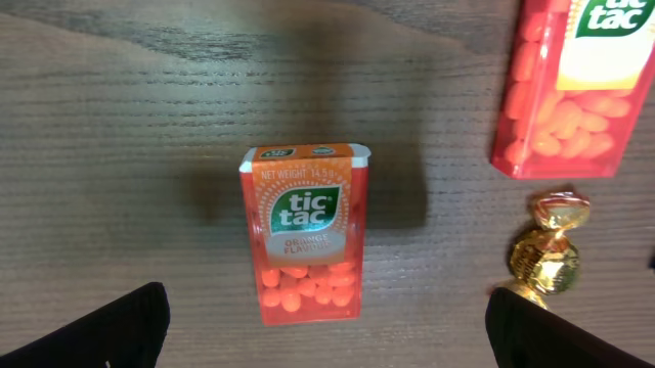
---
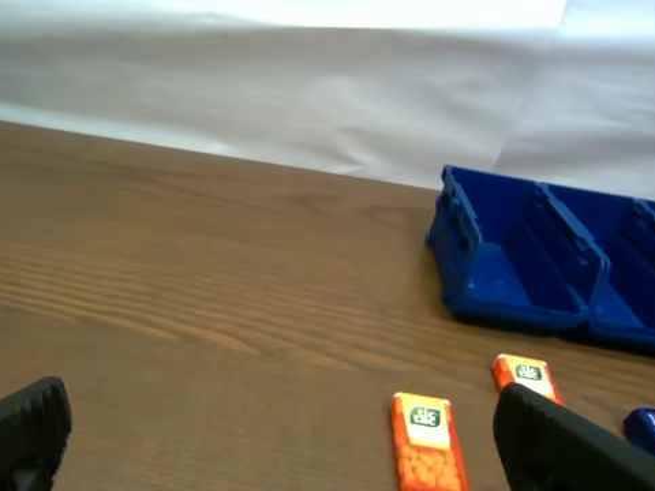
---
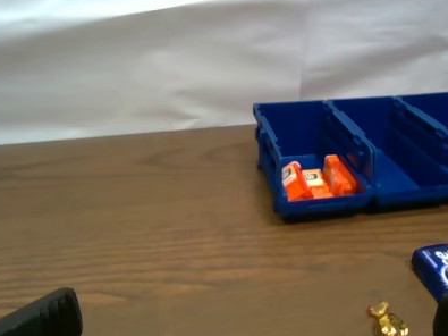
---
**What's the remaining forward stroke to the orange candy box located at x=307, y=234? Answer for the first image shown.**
0.015 m

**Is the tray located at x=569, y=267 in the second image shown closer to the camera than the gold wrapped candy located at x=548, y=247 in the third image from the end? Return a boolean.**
False

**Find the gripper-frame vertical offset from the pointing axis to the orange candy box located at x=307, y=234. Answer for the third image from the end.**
Up 0.015 m

